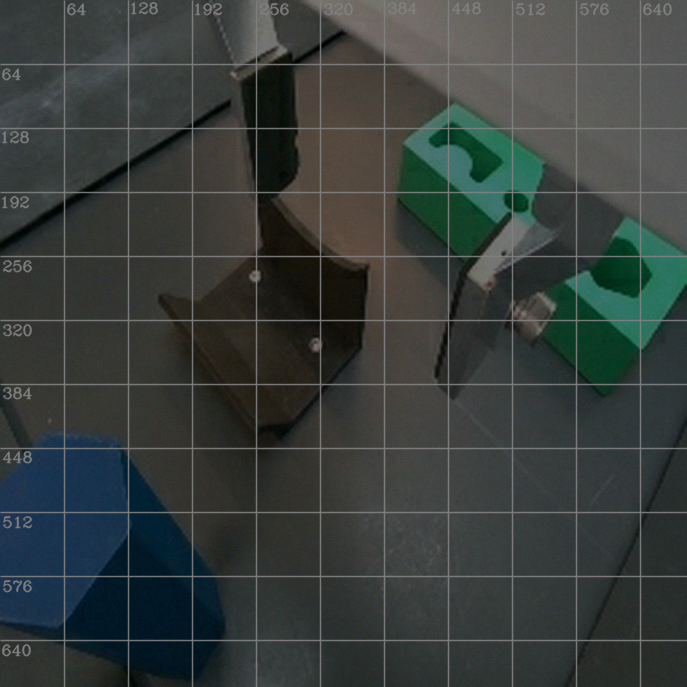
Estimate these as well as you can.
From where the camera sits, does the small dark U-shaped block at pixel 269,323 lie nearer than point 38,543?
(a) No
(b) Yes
a
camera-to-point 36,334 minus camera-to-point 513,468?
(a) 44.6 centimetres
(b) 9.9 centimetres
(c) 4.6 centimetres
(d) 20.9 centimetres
c
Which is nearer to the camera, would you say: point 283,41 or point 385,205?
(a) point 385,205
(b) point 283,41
a
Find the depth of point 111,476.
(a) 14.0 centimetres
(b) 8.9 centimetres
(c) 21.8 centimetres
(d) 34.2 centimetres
a
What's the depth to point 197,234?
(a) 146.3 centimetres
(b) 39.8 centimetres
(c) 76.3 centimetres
b
